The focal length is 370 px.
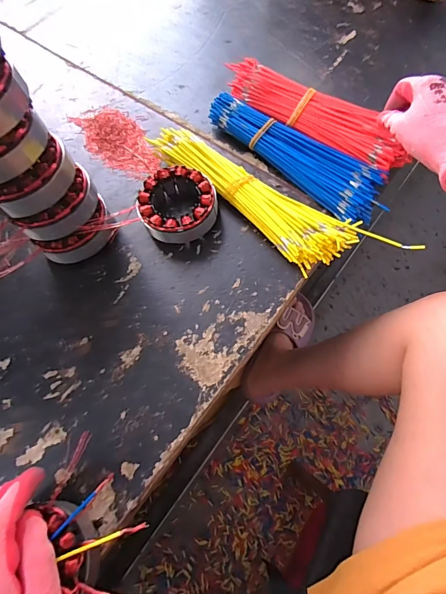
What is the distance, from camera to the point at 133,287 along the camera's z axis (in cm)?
42.0

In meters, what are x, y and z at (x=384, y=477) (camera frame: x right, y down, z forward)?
(0.189, 0.210, 0.422)

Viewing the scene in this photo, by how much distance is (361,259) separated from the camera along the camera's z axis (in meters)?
1.00

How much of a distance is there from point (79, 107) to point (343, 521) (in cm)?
64.8

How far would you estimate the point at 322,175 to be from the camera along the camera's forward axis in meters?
0.43

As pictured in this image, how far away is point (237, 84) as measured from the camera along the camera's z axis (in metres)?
0.49

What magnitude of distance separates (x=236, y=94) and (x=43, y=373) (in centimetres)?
41.0

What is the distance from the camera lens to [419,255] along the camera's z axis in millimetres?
996

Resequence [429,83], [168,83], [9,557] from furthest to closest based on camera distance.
[168,83] → [429,83] → [9,557]

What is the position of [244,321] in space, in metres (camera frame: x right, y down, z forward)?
(0.024, 0.025, 0.386)

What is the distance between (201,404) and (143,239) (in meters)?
0.20

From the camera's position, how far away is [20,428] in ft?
1.21

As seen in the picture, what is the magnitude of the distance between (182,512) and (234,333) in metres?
0.62

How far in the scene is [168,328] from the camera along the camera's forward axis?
0.39m

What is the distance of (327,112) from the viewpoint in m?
0.45

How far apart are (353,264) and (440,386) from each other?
2.191 feet

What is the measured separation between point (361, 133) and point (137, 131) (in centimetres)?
29.0

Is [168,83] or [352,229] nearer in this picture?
[352,229]

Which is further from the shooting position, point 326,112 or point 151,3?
point 151,3

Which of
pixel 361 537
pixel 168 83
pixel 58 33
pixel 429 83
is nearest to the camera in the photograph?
pixel 429 83

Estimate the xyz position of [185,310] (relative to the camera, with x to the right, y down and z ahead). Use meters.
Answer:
(-0.039, 0.014, 0.400)

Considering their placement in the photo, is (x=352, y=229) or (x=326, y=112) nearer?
(x=352, y=229)

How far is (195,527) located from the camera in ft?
2.67
